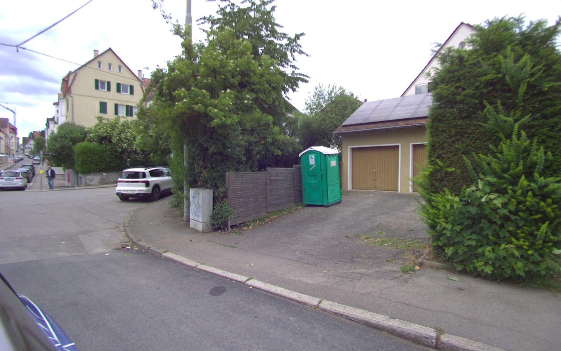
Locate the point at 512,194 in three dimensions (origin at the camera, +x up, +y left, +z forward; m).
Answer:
(-0.25, -3.07, 3.78)

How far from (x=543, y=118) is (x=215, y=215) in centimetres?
668

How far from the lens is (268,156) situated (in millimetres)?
9506

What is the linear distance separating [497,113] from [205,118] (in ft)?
18.5

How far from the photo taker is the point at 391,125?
13.0m

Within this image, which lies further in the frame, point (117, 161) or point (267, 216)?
point (117, 161)

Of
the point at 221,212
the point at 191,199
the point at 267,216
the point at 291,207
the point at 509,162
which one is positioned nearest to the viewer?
the point at 509,162

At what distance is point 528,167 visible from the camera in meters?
3.64

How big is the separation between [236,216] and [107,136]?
75.3 ft

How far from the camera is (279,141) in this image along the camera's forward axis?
9388 millimetres

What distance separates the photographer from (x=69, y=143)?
26.6m

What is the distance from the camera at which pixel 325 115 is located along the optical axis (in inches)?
853

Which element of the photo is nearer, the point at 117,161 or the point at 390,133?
the point at 390,133

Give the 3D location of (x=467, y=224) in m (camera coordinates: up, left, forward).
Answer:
(-0.68, -2.67, 4.07)

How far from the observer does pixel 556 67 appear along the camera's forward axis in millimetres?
3621

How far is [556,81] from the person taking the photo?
3528mm

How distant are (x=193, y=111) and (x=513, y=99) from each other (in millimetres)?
5821

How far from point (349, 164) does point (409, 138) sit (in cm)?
311

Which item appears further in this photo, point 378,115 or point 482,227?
point 378,115

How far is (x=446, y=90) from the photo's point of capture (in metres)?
4.28

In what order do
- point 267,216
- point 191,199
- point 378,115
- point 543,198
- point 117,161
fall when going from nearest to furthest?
point 543,198 < point 191,199 < point 267,216 < point 378,115 < point 117,161

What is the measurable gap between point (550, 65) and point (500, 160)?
1.24 meters

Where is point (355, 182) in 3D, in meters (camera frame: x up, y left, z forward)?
(-0.42, -4.10, 15.07)
